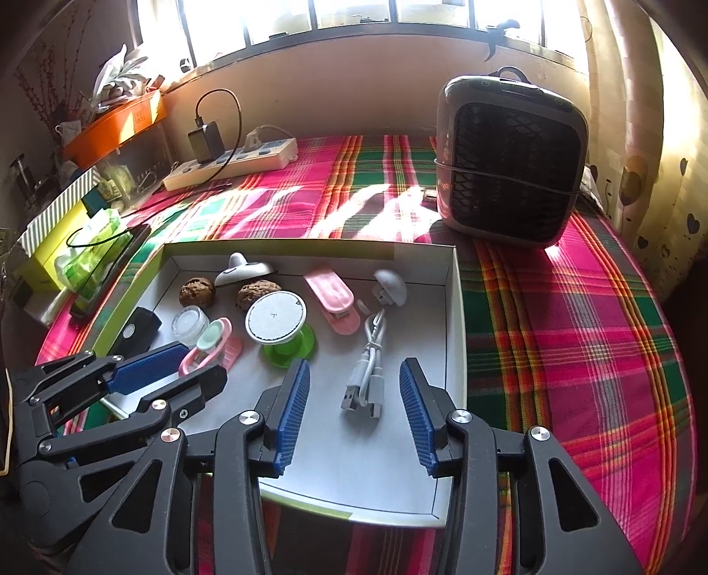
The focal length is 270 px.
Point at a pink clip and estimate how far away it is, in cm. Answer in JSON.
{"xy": [335, 298], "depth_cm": 15.1}
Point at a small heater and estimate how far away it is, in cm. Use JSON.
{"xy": [512, 142], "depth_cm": 13.6}
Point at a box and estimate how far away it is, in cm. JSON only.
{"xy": [355, 468], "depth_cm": 11.4}
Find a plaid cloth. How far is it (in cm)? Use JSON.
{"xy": [571, 348], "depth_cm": 13.6}
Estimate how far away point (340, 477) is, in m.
0.112
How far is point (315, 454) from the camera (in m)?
0.121
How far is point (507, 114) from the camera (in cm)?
12.5
